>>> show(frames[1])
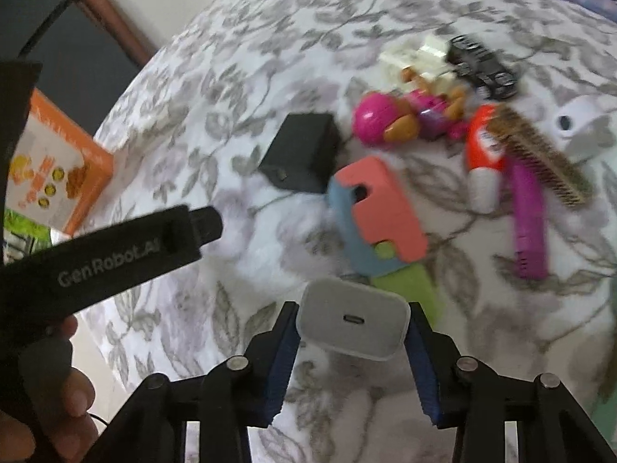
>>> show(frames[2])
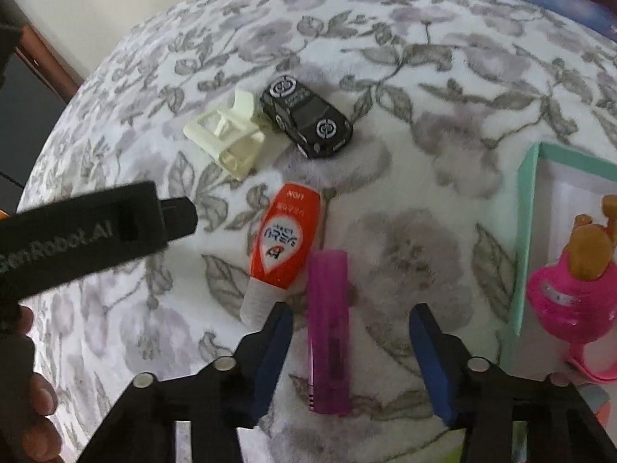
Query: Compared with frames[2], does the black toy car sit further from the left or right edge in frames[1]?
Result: Left.
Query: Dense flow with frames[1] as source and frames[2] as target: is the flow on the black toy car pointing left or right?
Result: Left.
